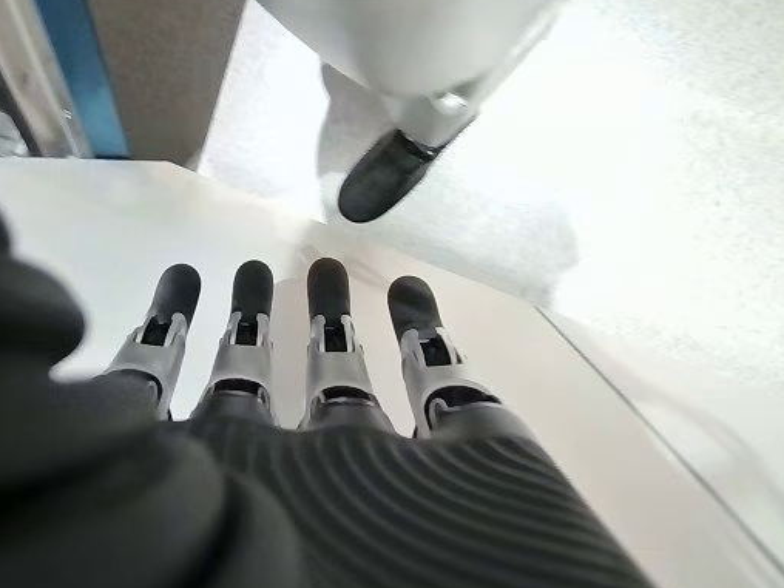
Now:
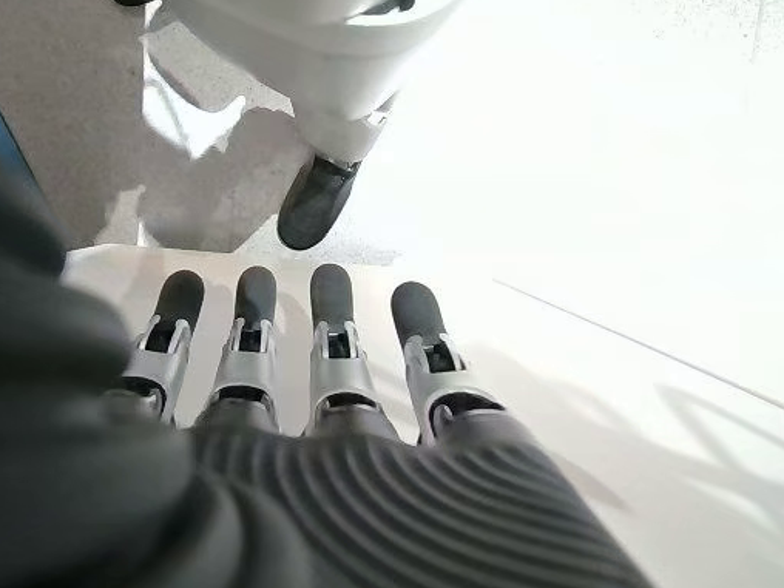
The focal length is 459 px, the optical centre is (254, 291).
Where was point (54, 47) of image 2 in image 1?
out of view
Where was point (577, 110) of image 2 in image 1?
[720, 155]
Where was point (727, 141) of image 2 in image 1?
out of view
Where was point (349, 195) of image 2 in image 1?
[422, 178]
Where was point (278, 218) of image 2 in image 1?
[342, 184]
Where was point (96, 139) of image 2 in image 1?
[185, 51]
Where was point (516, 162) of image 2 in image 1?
[624, 194]
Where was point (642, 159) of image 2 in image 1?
[772, 234]
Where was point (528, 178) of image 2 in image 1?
[631, 216]
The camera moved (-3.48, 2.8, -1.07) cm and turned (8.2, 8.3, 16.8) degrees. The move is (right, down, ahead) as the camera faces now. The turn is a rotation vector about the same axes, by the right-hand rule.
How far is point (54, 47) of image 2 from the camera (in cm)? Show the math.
In image 1: out of view, so can't triangulate
Estimated depth ≈ 57.8 cm
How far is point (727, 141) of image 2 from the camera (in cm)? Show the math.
In image 1: out of view, so can't triangulate
Estimated depth ≈ 47.2 cm
